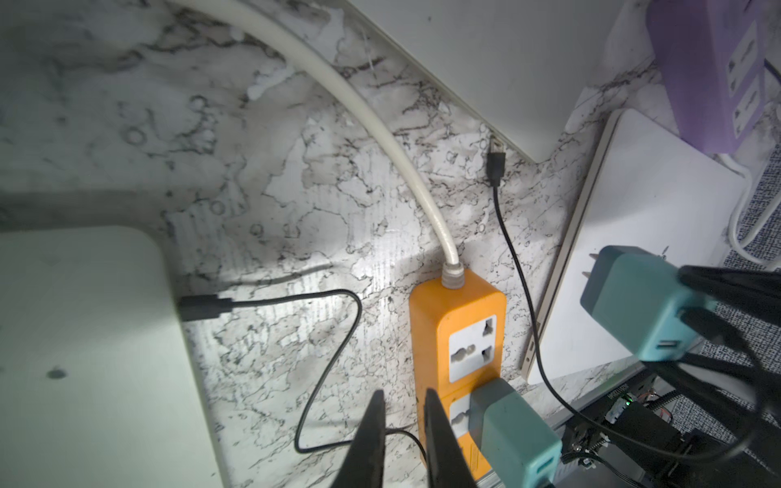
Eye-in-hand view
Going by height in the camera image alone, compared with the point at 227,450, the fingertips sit higher.
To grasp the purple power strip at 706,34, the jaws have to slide right.
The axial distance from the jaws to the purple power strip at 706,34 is 14.4 cm.
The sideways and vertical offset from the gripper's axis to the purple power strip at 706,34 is 19.0 cm to the right and 12.3 cm up.
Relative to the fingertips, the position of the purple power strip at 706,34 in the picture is higher.
